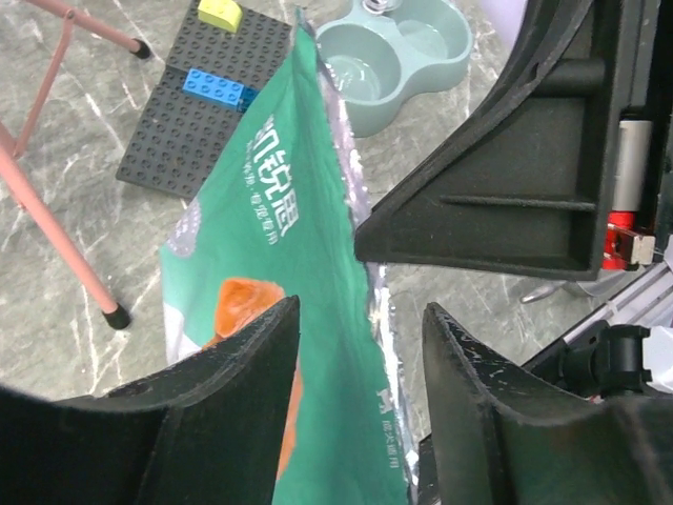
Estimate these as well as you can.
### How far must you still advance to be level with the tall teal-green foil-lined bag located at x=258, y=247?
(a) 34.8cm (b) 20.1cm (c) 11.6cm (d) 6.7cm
d

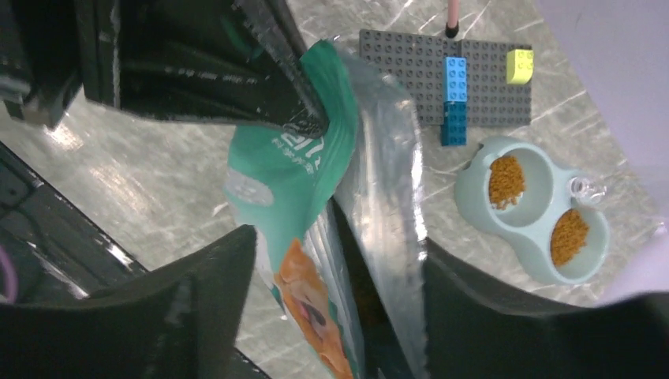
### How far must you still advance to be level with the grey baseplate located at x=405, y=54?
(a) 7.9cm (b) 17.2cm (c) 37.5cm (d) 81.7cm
c

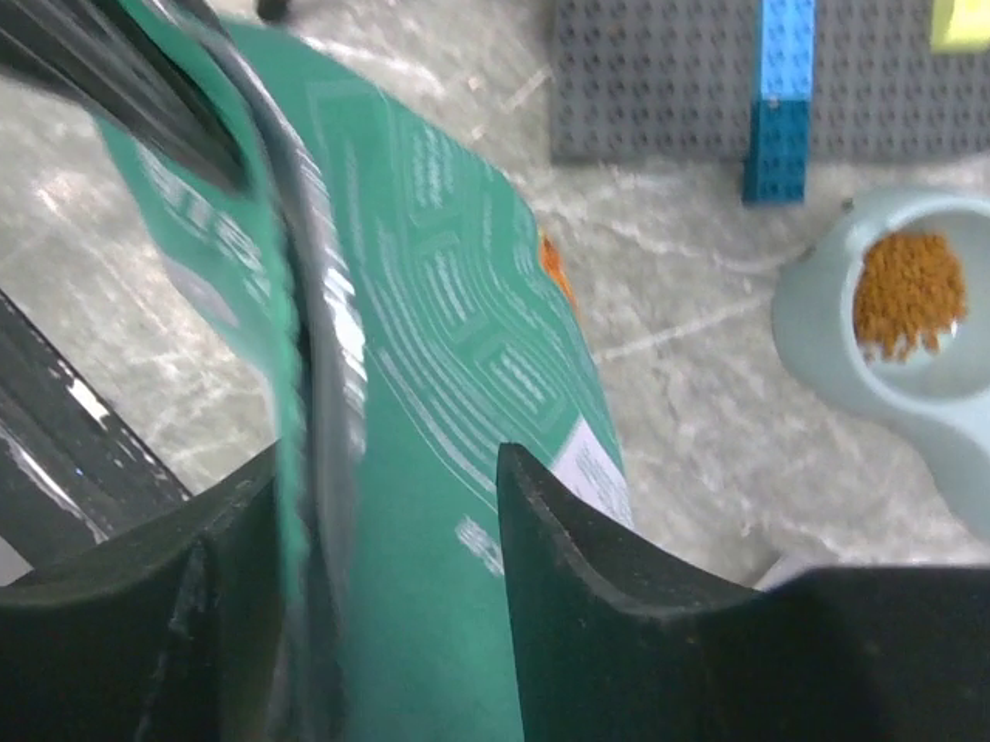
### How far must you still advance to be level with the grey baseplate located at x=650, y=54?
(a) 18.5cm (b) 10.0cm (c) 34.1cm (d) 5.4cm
c

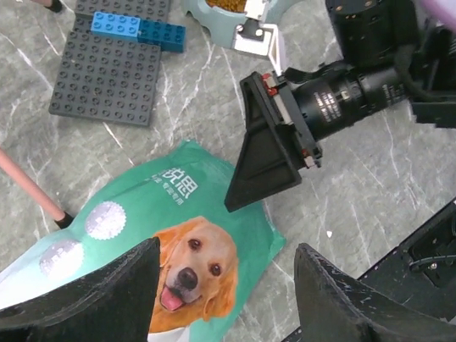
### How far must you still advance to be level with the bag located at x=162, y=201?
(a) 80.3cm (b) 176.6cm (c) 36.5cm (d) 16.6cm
d

